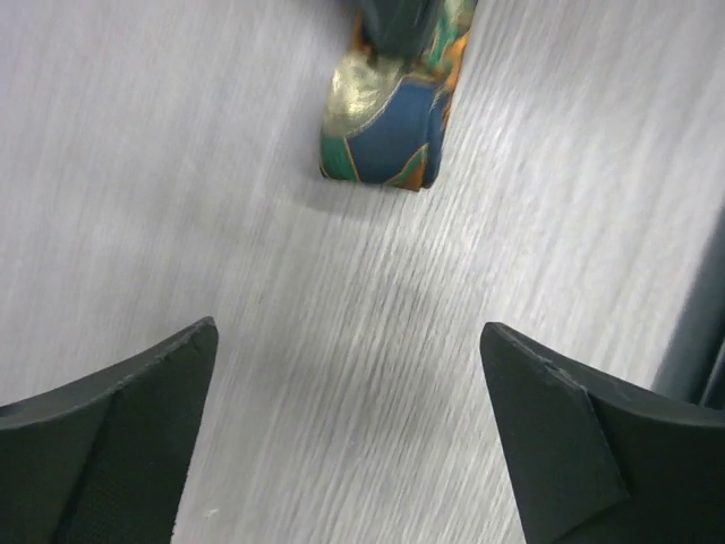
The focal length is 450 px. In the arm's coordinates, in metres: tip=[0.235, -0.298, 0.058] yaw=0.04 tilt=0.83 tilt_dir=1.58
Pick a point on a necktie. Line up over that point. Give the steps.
Necktie: pixel (389, 102)
Spot straight below the gripper: (351, 312)
Gap right in the image ≈ 0.013 m
Gap up in the image ≈ 0.079 m
Image right, in the arm's axes = (cos(yaw), sin(yaw)) = (cos(0.04), sin(0.04)) = (0.999, 0.040)
Image up, in the arm's axes = (-sin(yaw), cos(yaw)) = (-0.040, 0.999)
Move = gap right * image right + gap up * image up = 0.013 * (0.999, 0.040) + 0.079 * (-0.040, 0.999) = (0.010, 0.079) m
New position = tip + move = (0.235, -0.298) + (0.010, 0.079) = (0.245, -0.219) m
Distance to move = sqrt(0.010^2 + 0.079^2) = 0.080 m
Lined up before moving (within 0.02 m)? 0.080 >= 0.02, so no
